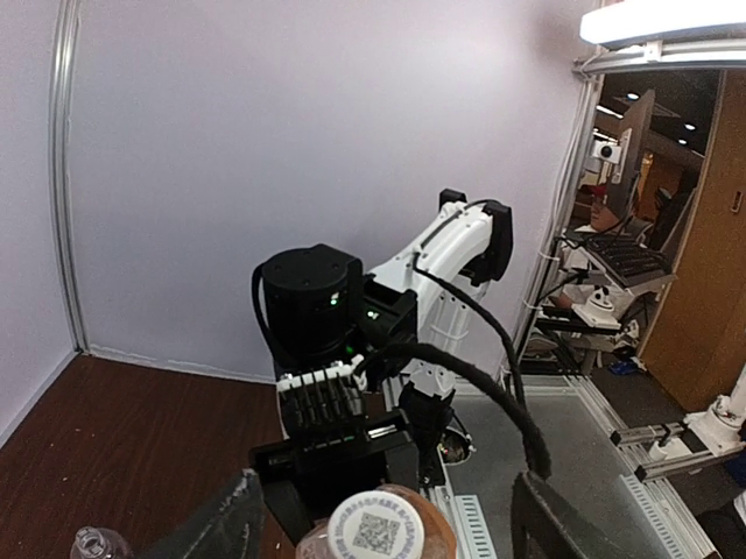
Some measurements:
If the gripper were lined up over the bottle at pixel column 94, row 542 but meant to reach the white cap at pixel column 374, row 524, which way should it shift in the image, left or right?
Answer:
right
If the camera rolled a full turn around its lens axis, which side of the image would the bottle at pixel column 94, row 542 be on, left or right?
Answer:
left
